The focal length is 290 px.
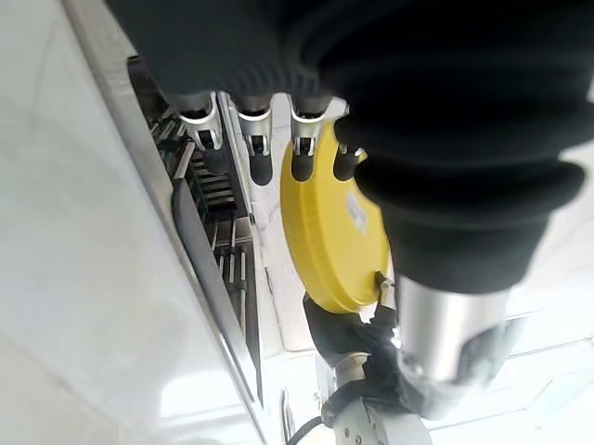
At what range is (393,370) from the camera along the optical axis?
0.794 feet

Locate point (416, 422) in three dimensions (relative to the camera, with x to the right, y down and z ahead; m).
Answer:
(0.088, 0.143, 0.221)

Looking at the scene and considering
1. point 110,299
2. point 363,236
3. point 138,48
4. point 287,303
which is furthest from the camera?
point 287,303

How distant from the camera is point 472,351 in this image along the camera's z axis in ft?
0.270

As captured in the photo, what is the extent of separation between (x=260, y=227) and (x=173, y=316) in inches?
23.11

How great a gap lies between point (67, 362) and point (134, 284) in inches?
1.54

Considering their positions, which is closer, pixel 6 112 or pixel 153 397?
pixel 6 112

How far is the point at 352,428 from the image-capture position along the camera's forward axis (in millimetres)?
229

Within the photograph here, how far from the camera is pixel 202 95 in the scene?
3.86 inches

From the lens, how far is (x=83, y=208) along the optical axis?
0.336 feet

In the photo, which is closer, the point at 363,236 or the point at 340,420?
the point at 340,420

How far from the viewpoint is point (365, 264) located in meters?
0.301

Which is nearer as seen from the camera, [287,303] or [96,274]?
[96,274]

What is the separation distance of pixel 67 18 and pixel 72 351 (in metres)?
0.120

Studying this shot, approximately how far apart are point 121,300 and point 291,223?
4.98 inches

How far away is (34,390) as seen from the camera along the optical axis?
112 mm

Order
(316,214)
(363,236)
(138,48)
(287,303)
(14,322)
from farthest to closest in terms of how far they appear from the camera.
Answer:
(287,303), (363,236), (316,214), (14,322), (138,48)

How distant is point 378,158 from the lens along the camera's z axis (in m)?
0.063

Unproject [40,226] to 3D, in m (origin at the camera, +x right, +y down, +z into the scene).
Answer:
(-0.084, -0.003, 0.093)

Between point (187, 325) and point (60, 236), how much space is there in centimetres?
8.5

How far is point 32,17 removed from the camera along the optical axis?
7.6 cm

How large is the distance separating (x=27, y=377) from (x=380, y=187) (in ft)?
0.472

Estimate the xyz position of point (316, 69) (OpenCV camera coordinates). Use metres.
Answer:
(0.003, -0.033, 0.057)
